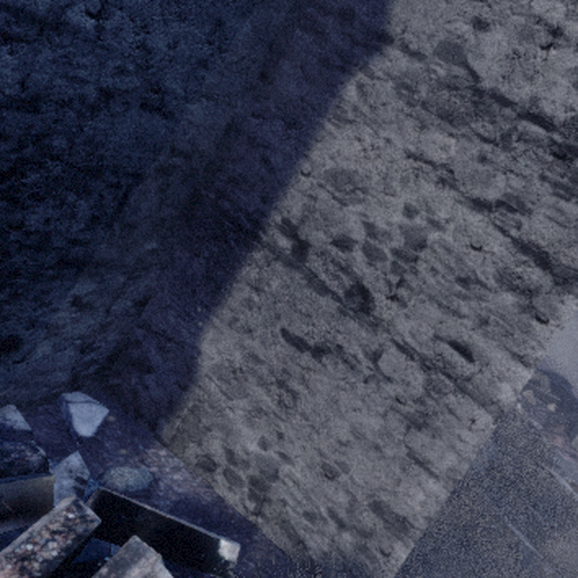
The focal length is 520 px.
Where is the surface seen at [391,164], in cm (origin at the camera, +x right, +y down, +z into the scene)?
(67, -82, 331)

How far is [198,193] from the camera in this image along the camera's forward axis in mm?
3732

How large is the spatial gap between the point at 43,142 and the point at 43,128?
0.07 m

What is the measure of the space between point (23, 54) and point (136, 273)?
1.74 m

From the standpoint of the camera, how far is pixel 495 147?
3057 millimetres

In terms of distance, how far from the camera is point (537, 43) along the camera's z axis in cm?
294

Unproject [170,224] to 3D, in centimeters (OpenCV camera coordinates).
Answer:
(-81, -46, 369)

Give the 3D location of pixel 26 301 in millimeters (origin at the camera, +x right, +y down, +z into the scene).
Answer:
(-1439, 55, 3030)

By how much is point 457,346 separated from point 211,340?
1.72 meters

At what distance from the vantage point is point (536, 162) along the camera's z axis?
9.76ft

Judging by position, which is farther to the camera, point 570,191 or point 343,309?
point 343,309

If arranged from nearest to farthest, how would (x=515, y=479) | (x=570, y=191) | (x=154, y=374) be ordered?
(x=570, y=191)
(x=154, y=374)
(x=515, y=479)

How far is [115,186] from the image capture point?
3040 mm

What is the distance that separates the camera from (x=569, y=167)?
2.91 m

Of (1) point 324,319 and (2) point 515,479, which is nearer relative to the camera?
(1) point 324,319

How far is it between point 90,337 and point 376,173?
223 centimetres

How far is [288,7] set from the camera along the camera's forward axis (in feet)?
10.9

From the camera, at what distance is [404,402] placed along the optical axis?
10.9 ft

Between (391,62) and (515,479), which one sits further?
(515,479)

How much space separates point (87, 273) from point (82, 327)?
46 centimetres

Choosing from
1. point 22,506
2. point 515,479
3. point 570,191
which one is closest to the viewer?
point 22,506

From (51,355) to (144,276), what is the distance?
2.52ft

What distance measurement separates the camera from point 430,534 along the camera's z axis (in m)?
4.30
